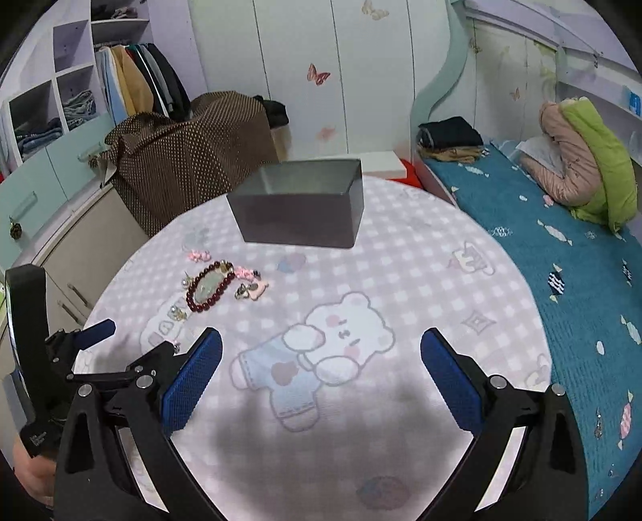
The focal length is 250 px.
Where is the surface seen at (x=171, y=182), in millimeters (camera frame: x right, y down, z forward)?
(-498, -261, 689)

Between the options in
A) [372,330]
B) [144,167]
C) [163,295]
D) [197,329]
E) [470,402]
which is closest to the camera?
[470,402]

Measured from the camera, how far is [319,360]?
18.1 centimetres

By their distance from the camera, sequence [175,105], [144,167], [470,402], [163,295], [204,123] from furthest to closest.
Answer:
[175,105]
[144,167]
[204,123]
[163,295]
[470,402]

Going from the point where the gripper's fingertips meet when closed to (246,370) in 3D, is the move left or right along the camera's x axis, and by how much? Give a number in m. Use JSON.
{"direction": "left", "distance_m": 0.062}

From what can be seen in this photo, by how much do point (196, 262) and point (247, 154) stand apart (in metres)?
0.655

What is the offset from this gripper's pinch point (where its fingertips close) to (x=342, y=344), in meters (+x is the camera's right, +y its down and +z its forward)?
(0.016, 0.030, 0.060)

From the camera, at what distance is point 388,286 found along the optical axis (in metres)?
0.224

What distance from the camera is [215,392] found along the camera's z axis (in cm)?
16.9

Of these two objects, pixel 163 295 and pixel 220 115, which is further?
pixel 220 115

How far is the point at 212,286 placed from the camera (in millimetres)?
251

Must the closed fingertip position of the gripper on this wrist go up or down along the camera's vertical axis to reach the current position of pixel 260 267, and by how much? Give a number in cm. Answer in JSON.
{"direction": "up", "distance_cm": 3.0}

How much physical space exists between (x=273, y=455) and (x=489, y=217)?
0.886m

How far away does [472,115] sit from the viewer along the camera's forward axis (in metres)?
1.075

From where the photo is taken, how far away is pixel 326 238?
0.268m

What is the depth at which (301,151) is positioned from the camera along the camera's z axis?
53.55 inches

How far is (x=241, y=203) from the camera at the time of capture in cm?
26.5

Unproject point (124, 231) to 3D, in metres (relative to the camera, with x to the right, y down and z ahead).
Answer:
(-0.760, -0.114, 0.737)

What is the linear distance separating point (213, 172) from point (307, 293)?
1.970 feet

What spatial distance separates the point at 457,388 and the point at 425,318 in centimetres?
12.6

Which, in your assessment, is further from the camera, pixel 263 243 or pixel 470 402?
pixel 263 243

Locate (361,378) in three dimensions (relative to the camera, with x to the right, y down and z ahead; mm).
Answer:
(30, 86, 165)

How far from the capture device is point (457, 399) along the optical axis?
0.228ft

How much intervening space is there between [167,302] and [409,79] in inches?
56.62

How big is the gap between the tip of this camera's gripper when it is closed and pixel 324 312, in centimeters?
8.6

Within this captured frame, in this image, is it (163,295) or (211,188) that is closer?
(163,295)

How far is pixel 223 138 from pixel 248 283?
63.6cm
